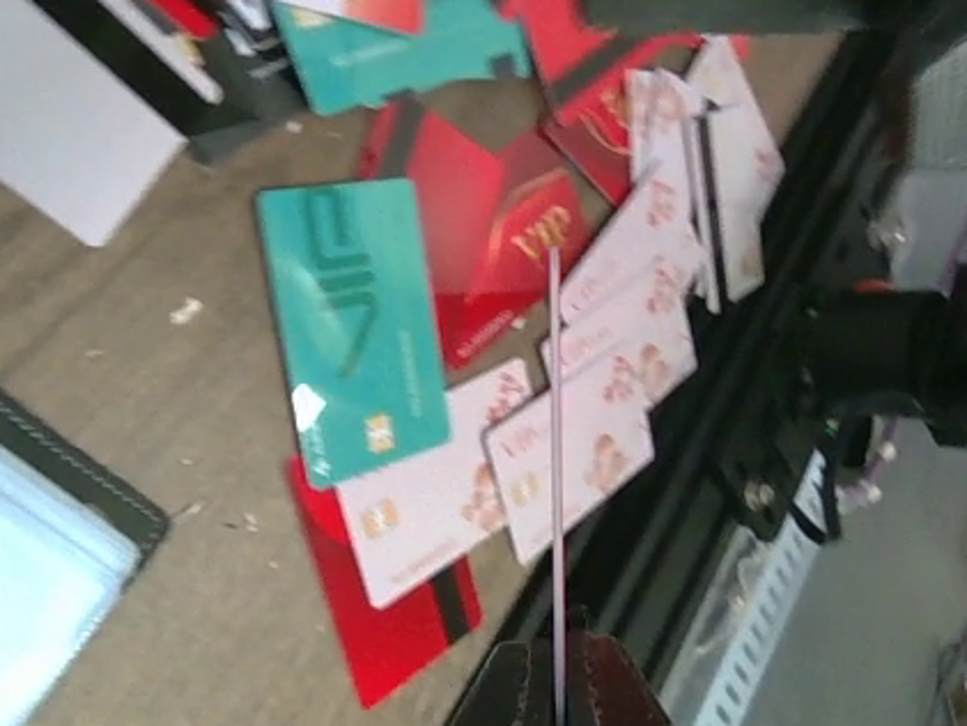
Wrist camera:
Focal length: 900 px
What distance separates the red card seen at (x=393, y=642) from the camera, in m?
0.284 metres.
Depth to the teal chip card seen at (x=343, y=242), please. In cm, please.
26.4 centimetres.
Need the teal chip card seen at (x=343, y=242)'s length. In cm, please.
8.6 centimetres.
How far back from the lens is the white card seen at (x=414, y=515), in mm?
287 millimetres.
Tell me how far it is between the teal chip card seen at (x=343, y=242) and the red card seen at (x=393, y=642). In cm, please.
12.5 centimetres.
